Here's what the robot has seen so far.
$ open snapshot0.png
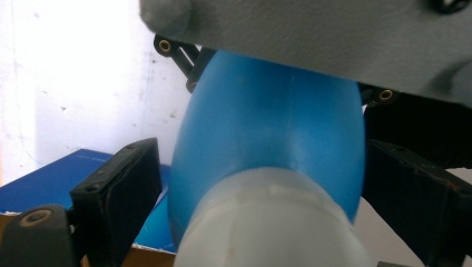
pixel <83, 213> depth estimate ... 6.4 cm
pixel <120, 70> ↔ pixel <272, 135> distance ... 32.1 cm
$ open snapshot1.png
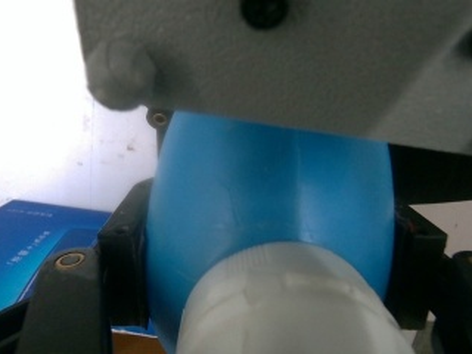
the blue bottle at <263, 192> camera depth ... 6.7 cm
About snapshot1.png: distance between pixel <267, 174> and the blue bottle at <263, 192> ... 0.4 cm
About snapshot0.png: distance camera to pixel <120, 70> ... 32.5 cm
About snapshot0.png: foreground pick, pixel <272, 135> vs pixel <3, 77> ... Pixel <272, 135>
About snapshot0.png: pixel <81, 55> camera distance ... 32.1 cm
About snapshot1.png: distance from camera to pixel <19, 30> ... 29.1 cm
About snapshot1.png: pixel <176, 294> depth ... 7.1 cm
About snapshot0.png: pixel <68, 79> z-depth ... 33.0 cm
